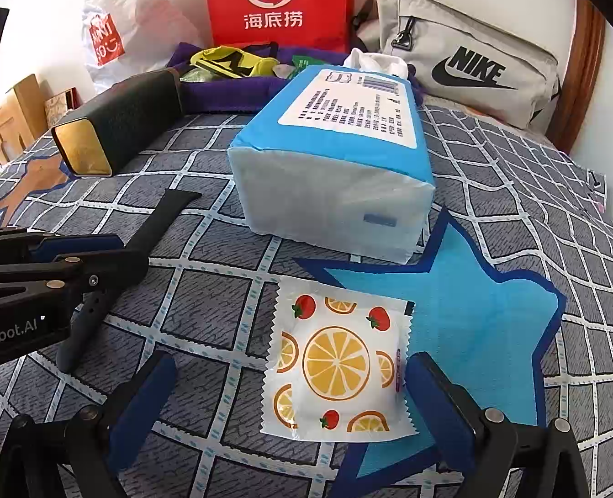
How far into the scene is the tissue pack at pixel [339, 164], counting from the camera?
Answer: 10.7 centimeters
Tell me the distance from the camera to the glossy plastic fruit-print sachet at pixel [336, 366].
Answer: 10.3 centimeters
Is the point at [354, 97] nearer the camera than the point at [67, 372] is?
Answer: no
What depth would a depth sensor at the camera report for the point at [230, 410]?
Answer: 9.3 centimeters
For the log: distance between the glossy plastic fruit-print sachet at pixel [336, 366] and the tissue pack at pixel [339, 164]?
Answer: 7.9 centimeters
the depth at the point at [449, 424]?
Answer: 6.5 centimeters
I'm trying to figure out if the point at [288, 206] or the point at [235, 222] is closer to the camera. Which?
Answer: the point at [288, 206]
